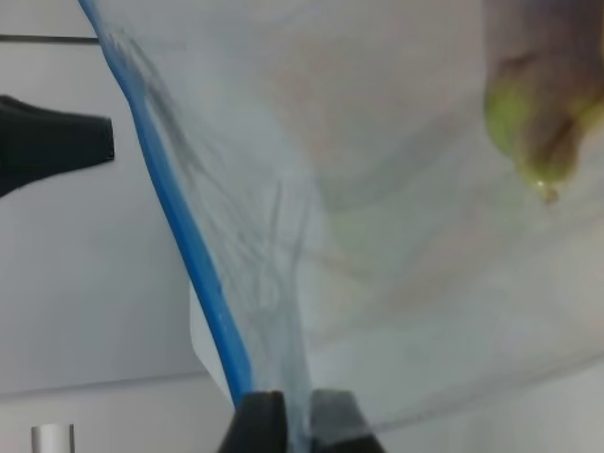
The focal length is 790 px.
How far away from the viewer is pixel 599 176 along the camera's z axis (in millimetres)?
328

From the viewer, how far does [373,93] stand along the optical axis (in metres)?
0.41

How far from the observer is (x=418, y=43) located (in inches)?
15.71

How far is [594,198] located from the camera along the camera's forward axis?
0.33 m

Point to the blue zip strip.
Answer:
(177, 230)

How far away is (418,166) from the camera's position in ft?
1.28
